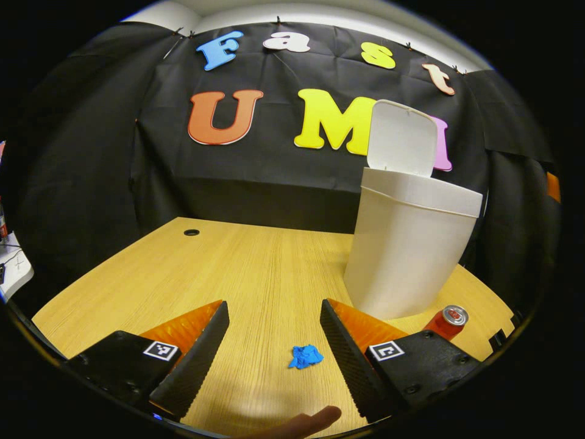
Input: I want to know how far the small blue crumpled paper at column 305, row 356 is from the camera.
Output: It's 190 millimetres away.
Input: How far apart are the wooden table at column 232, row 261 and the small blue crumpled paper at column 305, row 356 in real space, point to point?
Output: About 287 millimetres.
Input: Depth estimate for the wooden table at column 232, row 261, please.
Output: Roughly 414 millimetres from the viewpoint.
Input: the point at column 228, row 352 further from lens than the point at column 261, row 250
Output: no
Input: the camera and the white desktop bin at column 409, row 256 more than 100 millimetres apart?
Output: yes
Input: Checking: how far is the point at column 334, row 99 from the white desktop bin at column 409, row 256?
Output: Roughly 698 millimetres.
